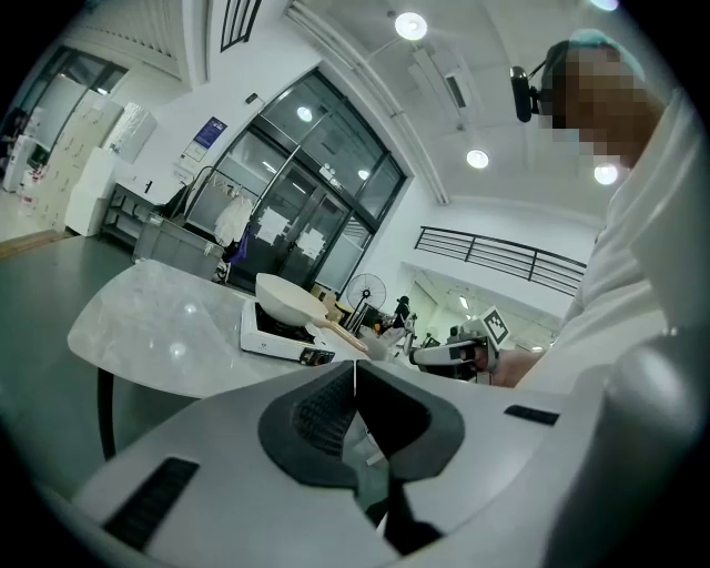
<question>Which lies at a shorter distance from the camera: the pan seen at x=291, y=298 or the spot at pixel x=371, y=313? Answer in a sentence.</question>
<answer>The pan seen at x=291, y=298 is nearer.</answer>
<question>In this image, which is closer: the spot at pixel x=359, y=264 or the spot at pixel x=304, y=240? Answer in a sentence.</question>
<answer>That's the spot at pixel x=304, y=240.</answer>
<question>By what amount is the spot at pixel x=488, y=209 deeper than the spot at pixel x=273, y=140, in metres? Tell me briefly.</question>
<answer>1.40 m farther.</answer>
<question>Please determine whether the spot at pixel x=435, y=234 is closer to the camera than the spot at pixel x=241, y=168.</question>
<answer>No.</answer>
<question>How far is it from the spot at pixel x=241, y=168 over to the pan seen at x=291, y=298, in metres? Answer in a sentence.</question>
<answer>My estimate is 2.83 m.</answer>
